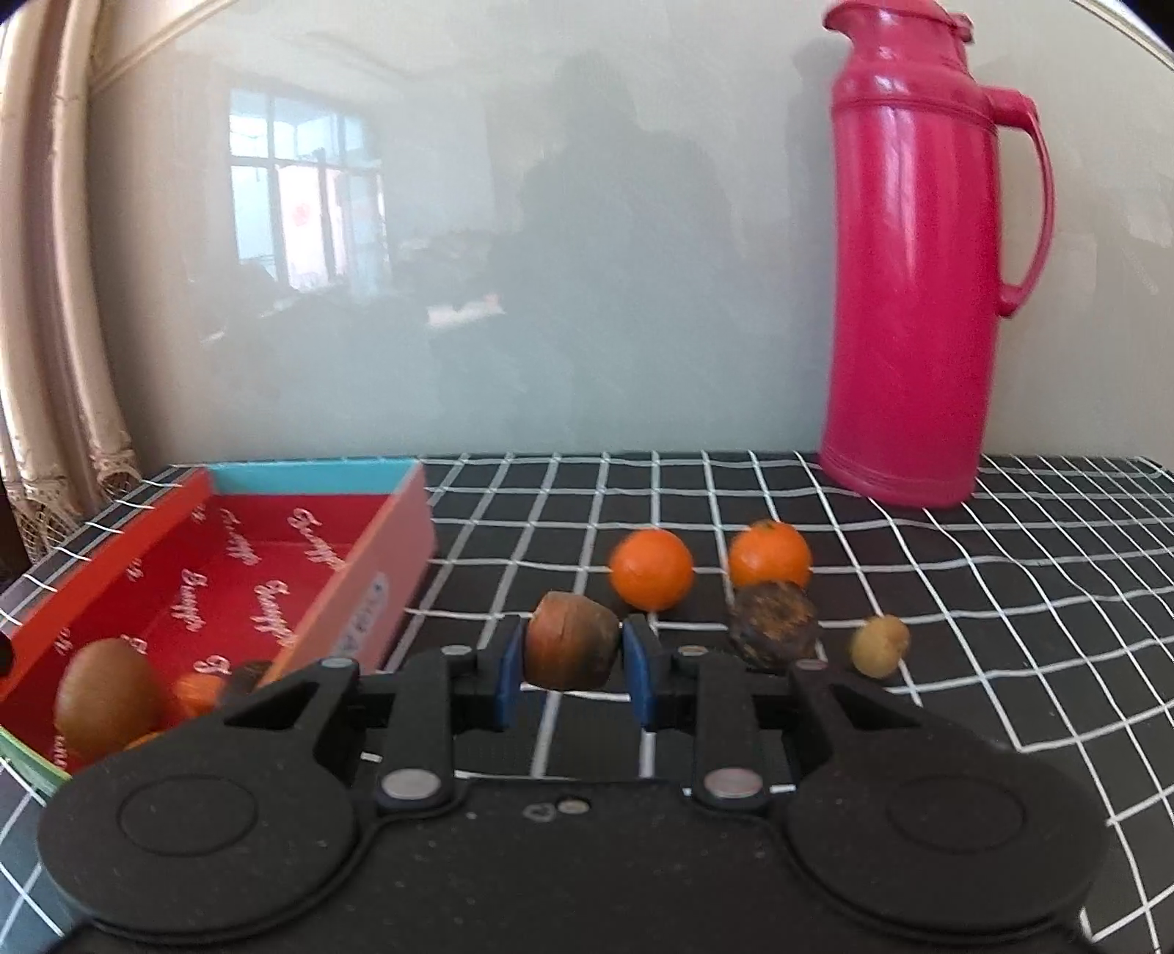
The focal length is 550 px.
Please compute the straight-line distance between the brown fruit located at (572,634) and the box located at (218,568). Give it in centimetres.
29.6 cm
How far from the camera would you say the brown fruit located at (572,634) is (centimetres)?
11.9 cm
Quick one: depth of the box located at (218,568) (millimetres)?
300 mm
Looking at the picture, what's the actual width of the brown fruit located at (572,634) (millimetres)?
22 mm
